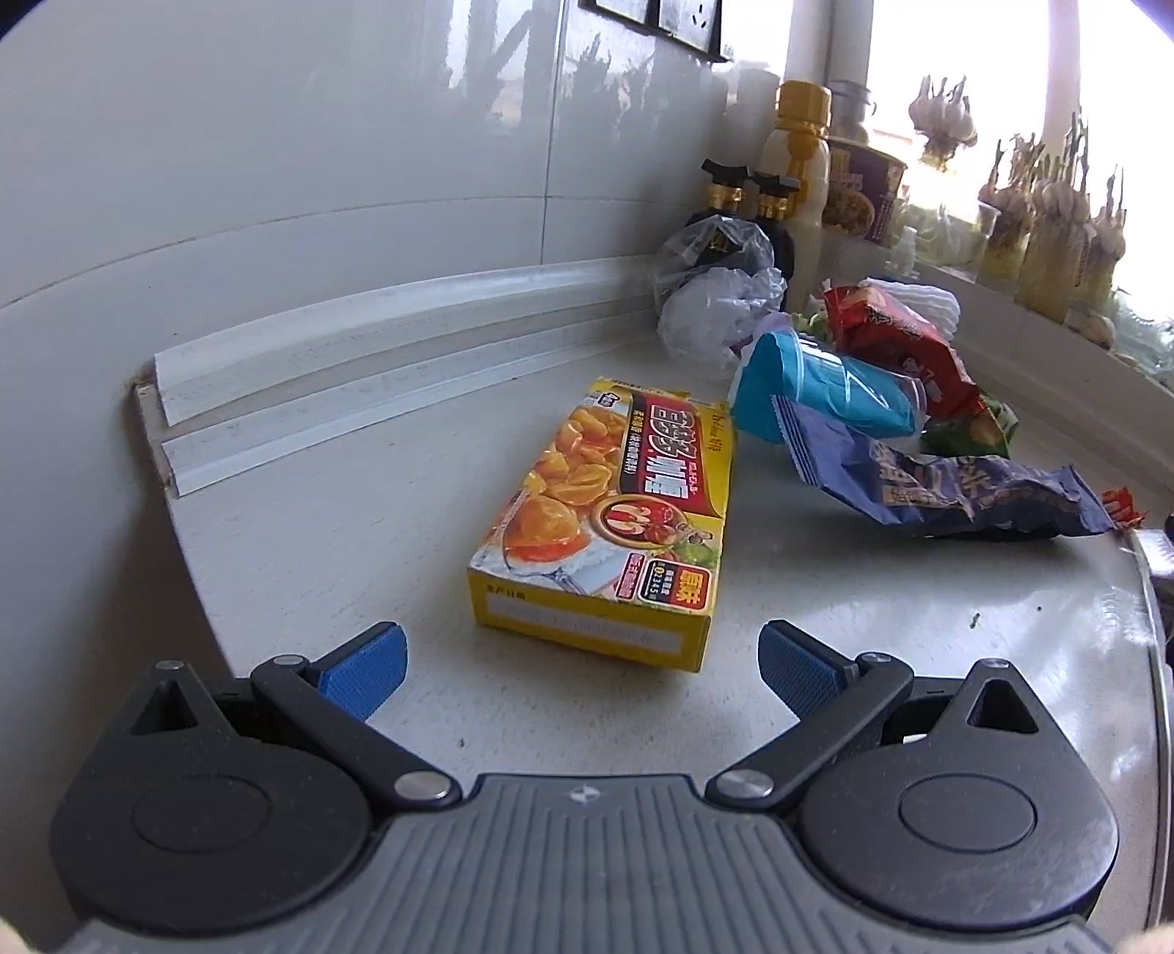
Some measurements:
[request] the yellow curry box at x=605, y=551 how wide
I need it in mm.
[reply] 63mm
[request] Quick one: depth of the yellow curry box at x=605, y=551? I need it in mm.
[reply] 145mm
